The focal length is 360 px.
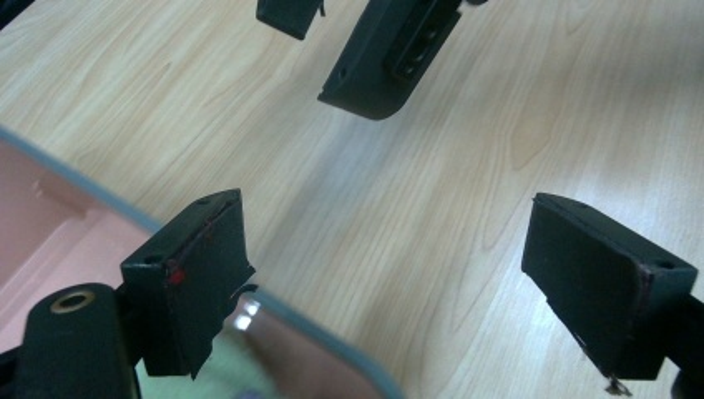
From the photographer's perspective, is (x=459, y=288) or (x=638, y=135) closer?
(x=459, y=288)

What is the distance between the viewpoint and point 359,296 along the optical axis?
8.12 inches

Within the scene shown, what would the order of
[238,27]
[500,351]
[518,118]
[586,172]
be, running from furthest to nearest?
[238,27]
[518,118]
[586,172]
[500,351]

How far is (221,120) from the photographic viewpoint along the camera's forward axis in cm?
27.0

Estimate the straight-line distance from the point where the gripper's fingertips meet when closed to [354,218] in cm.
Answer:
11.3

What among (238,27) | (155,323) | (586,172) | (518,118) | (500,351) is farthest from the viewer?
(238,27)

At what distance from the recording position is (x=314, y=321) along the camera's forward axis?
0.203m

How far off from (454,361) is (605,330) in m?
0.133

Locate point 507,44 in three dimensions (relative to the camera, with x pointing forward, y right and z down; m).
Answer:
(0.273, 0.118, -0.119)

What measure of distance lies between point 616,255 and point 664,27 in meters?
0.303

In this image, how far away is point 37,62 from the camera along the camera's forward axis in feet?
1.046

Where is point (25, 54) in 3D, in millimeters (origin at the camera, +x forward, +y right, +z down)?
(325, -296, -132)

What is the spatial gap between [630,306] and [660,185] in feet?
0.682

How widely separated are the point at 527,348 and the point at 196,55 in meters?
0.319

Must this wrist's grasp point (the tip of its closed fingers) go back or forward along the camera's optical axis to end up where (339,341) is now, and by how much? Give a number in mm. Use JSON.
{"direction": "forward", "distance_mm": 83}

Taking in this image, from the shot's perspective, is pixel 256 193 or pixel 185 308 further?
pixel 256 193

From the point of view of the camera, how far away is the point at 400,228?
22.1 centimetres

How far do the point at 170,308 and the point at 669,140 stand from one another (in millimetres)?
292

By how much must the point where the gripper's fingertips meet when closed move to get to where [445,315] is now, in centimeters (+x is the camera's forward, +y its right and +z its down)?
(8.4, 4.2, 5.6)

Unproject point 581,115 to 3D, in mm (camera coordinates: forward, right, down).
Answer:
(241, 155, -57)

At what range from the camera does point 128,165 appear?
26.1cm

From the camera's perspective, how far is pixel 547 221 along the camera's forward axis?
0.276 ft

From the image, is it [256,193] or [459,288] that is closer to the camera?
[459,288]

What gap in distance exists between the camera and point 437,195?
0.227 meters

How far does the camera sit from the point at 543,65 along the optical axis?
0.857 ft

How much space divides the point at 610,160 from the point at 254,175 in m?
0.231

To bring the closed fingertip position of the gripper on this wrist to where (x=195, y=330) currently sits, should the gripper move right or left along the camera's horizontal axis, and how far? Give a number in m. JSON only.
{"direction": "left", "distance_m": 0.040}
